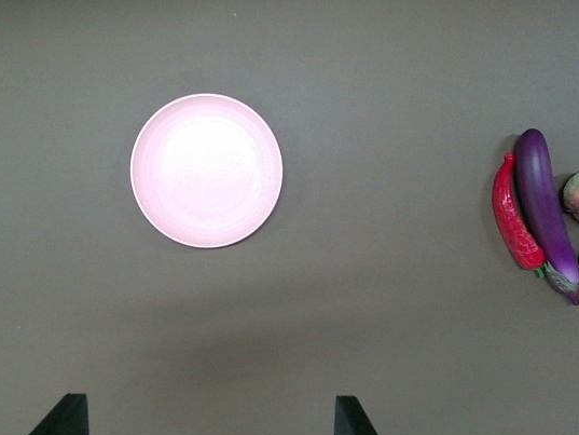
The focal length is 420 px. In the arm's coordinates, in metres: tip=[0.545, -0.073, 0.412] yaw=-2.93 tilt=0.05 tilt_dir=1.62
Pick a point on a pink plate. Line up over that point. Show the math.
Pink plate: at (206, 160)
Where the gripper would land: (234, 249)
Offset right in the picture ≈ -0.036 m
Offset up in the picture ≈ 0.120 m
Picture right, in the arm's axes = (cos(yaw), sin(yaw)) = (cos(-2.93), sin(-2.93)) = (-0.978, -0.210)
Picture up, in the arm's axes = (-sin(yaw), cos(yaw)) = (0.210, -0.978)
Move = offset right · picture right + offset up · picture up = -0.036 · (-0.978, -0.210) + 0.120 · (0.210, -0.978) = (0.060, -0.110) m
Goal = tip + move = (0.545, -0.073) + (0.060, -0.110) = (0.605, -0.183) m
Distance to move = √(0.060² + (-0.110)²) = 0.125 m
Lined up already (within 0.02 m)? 0.125 ≥ 0.02, so no
